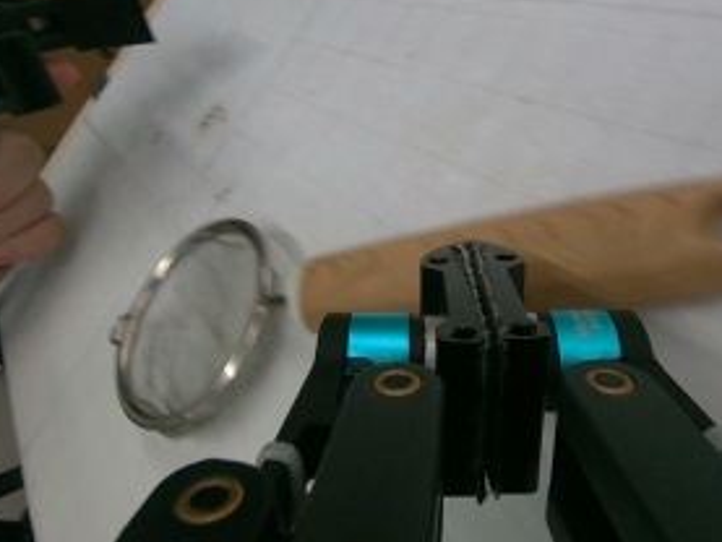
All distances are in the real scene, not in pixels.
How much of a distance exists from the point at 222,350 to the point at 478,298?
0.419 ft

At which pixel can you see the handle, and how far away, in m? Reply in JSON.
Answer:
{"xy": [642, 235], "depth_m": 0.092}

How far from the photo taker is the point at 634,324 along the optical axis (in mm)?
72

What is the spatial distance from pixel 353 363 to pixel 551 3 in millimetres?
128

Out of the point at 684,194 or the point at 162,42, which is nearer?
the point at 684,194

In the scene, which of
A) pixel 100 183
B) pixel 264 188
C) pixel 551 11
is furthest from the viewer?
pixel 100 183

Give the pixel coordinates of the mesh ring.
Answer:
(196, 324)

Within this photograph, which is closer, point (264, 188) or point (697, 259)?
point (697, 259)

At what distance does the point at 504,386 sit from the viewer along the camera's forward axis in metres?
0.070

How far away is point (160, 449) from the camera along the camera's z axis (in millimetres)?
190

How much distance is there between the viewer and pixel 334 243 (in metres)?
0.174

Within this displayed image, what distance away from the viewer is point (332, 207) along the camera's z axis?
181 millimetres

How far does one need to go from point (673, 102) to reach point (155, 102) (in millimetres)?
284

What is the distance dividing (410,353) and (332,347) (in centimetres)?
1.1

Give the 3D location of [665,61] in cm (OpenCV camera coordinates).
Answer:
(6.9, -4.7, 12.2)

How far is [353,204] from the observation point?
0.576ft

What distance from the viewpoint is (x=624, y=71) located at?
12.8cm

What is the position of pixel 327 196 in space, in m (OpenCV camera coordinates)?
(-0.011, -0.024, 0.186)

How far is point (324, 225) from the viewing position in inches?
7.10
